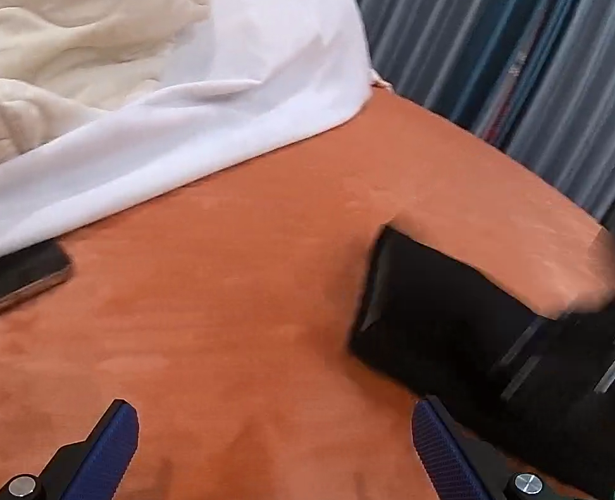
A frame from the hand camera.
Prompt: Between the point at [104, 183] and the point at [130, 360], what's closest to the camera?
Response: point at [130, 360]

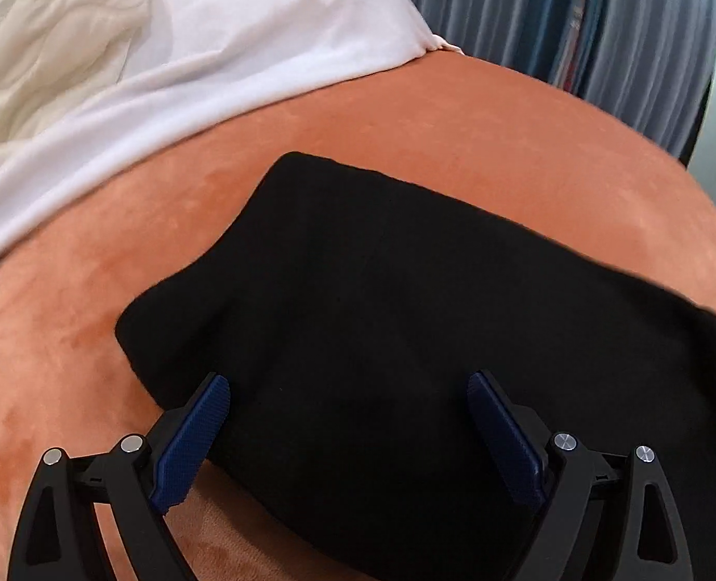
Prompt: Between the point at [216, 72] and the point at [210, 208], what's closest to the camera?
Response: point at [210, 208]

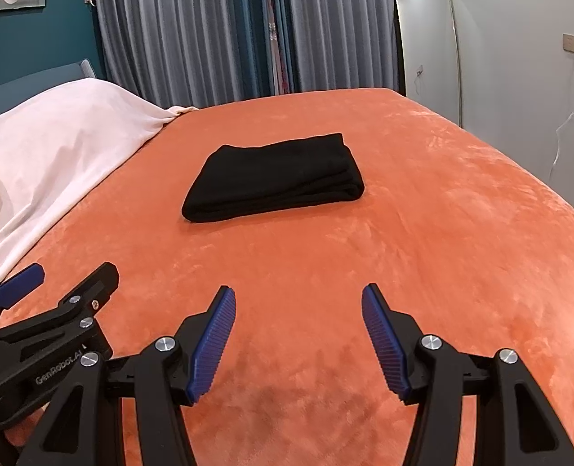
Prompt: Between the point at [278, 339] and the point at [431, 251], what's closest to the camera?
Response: point at [278, 339]

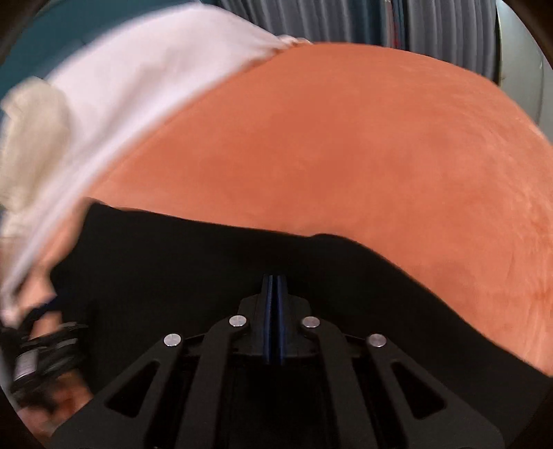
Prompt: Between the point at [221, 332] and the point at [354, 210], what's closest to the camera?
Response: point at [221, 332]

